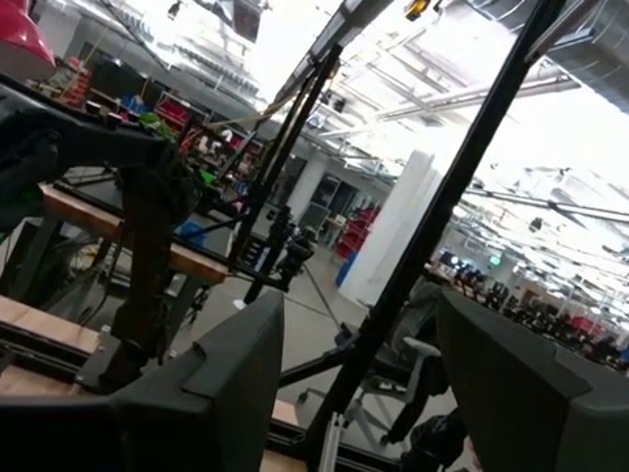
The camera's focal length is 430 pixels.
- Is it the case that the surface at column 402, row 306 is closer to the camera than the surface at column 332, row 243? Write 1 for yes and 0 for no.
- 1
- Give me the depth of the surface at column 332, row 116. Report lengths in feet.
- About 19.2 feet from the camera.
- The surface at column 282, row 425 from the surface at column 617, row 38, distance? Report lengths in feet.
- Somewhere around 9.0 feet.
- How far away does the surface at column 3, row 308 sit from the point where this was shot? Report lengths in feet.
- Roughly 2.5 feet.
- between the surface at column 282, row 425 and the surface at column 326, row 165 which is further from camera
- It would be the surface at column 326, row 165.
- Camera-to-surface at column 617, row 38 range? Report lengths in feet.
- Around 7.6 feet.
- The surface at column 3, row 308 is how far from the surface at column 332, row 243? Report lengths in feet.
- I'd say 17.1 feet.
